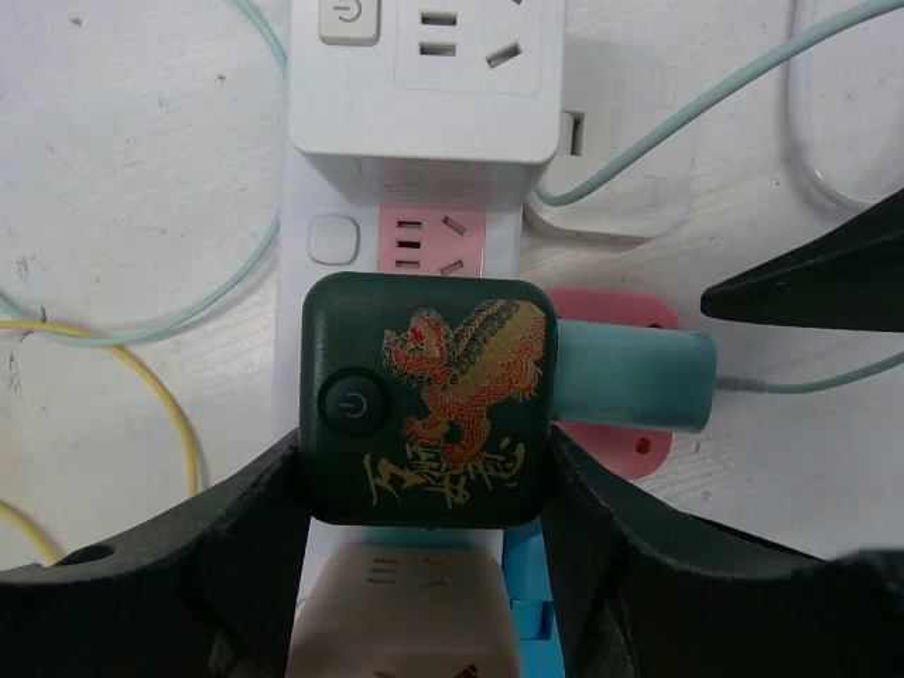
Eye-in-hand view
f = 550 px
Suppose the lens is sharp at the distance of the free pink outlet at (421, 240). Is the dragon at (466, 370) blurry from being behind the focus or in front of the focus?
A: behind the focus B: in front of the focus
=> B: in front of the focus
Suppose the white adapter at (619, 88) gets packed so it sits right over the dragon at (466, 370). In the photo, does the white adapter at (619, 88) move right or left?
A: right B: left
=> B: left
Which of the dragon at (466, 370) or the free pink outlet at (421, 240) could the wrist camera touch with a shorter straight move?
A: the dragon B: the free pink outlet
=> A: the dragon
